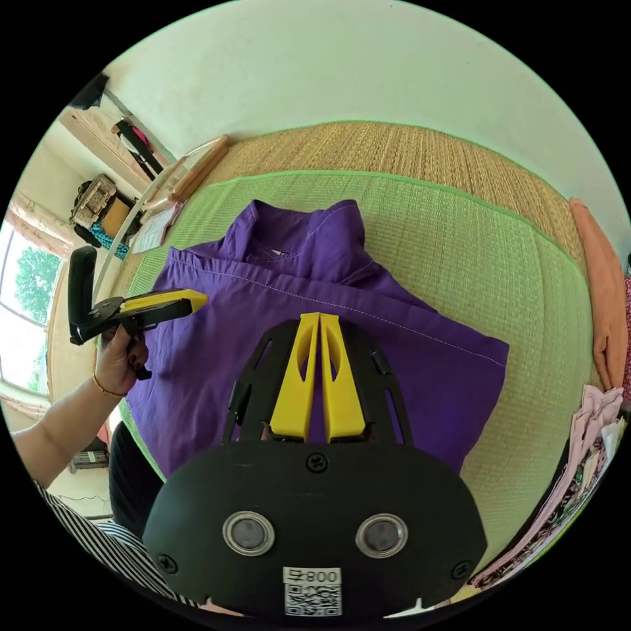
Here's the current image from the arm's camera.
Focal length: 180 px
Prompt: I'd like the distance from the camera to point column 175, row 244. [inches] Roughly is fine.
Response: about 18 in

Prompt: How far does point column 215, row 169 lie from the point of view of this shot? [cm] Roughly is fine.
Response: about 48 cm

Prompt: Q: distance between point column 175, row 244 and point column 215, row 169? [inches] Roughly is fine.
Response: about 13 in

